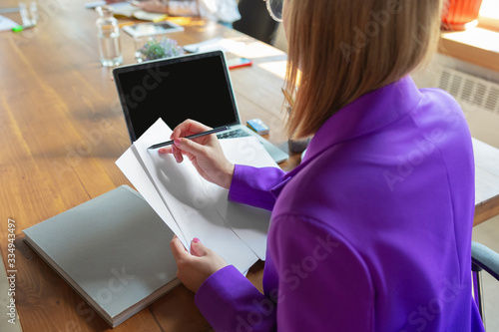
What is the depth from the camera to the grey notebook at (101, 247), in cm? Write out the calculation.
Edge pixels: (73, 207), (153, 301)
True size across the view ≈ 22.5 cm
Apparent size = √((153 − 73)² + (301 − 207)²) = 123 px
Focal length ≈ 430 px
Distance = focal length × true size ÷ apparent size = 430 × 22.5 ÷ 123 = 78.7 cm
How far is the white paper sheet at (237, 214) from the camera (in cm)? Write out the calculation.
Edge pixels: (255, 137), (241, 240)
True size across the view ≈ 21.8 cm
Apparent size = √((255 − 241)² + (240 − 137)²) = 104 px
Distance = focal length × true size ÷ apparent size = 430 × 21.8 ÷ 104 = 90.1 cm
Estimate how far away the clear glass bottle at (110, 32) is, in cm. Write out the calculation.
Edge pixels: (104, 5), (112, 66)
True size across the view ≈ 24.9 cm
Apparent size = √((112 − 104)² + (66 − 5)²) = 62 px
Distance = focal length × true size ÷ apparent size = 430 × 24.9 ÷ 62 = 172.7 cm
